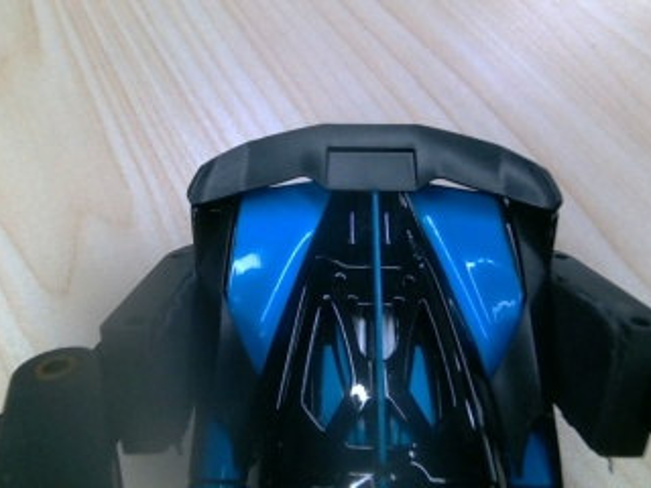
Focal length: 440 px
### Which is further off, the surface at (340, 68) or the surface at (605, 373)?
surface at (340, 68)

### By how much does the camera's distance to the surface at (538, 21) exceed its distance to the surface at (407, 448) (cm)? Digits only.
8.6

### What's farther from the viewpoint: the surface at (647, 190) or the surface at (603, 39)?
surface at (603, 39)

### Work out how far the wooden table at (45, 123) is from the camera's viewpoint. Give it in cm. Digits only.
13.4

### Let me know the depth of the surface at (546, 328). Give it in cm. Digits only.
7.7

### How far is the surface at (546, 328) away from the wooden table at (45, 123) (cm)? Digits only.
14.7

